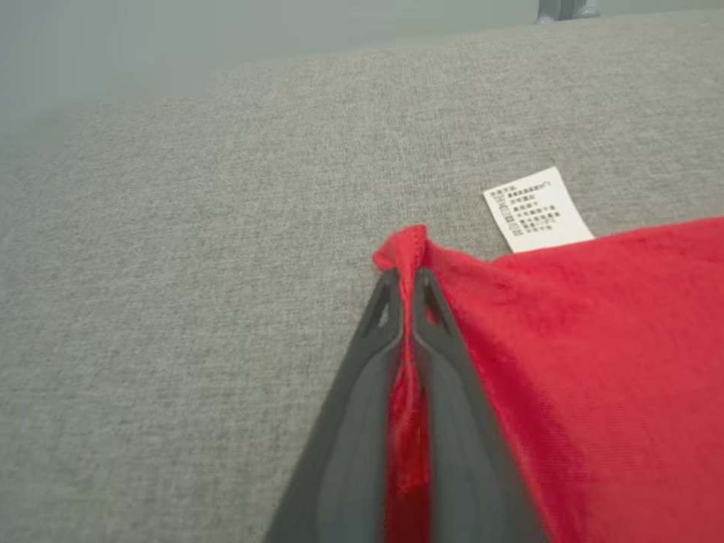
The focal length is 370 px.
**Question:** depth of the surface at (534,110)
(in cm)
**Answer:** ~14.4 cm.

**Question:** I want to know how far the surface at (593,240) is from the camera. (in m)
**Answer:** ~0.104 m.

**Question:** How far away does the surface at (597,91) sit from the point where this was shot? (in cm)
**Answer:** ~14.4 cm.

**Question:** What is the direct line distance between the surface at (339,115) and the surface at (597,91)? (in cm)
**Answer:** ~11.3 cm.

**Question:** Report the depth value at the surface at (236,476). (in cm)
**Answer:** ~9.2 cm.

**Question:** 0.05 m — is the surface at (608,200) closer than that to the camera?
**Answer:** No.

